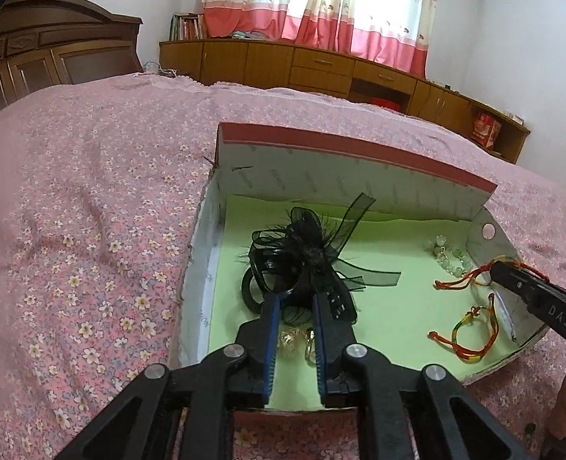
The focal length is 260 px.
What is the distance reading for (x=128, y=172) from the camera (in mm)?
272

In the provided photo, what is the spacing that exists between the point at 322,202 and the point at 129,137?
33.5 cm

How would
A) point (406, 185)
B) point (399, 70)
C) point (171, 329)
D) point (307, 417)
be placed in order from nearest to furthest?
point (307, 417) → point (171, 329) → point (406, 185) → point (399, 70)

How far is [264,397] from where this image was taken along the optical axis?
0.195 ft

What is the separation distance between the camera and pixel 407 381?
0.193 ft

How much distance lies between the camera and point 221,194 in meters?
0.203

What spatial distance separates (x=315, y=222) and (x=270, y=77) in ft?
7.867

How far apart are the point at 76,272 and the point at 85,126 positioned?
389 mm

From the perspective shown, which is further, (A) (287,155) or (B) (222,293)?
(A) (287,155)

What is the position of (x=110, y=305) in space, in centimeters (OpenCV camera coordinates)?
(-11.3, 4.7, 13.5)

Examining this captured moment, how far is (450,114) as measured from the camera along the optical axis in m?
2.127

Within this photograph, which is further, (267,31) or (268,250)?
(267,31)

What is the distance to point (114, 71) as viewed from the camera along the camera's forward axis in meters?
1.065

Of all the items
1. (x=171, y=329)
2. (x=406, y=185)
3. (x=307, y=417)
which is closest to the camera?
(x=307, y=417)

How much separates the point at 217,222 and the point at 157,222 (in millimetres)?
55

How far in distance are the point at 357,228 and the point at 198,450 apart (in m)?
0.207

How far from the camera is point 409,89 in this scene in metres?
2.151

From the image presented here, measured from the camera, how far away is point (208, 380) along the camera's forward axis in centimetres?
5.9

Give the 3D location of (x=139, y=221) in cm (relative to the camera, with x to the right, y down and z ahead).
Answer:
(-11.8, -0.8, 18.9)

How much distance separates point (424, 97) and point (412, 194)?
9.051ft

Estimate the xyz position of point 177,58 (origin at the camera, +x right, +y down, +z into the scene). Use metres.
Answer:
(-1.019, -1.638, 1.923)

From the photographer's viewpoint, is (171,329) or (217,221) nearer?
(171,329)

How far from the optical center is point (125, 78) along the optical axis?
74.8 cm
